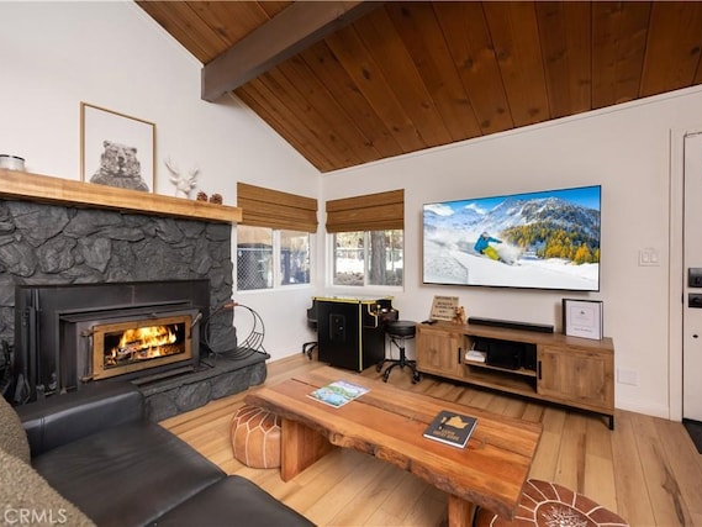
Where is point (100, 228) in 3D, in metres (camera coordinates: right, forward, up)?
(-1.83, 2.35, 0.25)

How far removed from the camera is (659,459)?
1720 millimetres

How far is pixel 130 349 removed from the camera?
93.8 inches

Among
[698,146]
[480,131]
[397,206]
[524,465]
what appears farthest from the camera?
[397,206]

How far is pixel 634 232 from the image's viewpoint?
226 centimetres

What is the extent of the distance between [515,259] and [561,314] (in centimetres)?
58

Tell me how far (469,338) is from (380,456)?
186 centimetres

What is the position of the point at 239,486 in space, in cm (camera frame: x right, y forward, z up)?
(-39, 110, -78)

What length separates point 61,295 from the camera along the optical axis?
2204 millimetres

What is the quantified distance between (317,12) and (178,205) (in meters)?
1.75

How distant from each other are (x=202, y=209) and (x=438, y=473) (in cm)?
259

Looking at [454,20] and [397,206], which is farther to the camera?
[397,206]

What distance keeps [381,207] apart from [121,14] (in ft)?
9.06

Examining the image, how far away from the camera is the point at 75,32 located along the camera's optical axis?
230 cm

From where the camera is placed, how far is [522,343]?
8.47 ft

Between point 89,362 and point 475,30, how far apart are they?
3454 mm

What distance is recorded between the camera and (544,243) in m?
2.48

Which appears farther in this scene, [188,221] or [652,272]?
[188,221]

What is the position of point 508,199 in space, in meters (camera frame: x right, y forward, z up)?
(1.40, 2.65, 0.57)

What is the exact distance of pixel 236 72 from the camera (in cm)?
264

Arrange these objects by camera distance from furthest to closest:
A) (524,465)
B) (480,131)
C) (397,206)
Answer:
1. (397,206)
2. (480,131)
3. (524,465)

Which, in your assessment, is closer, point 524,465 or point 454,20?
point 524,465

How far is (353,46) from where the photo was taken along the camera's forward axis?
243cm
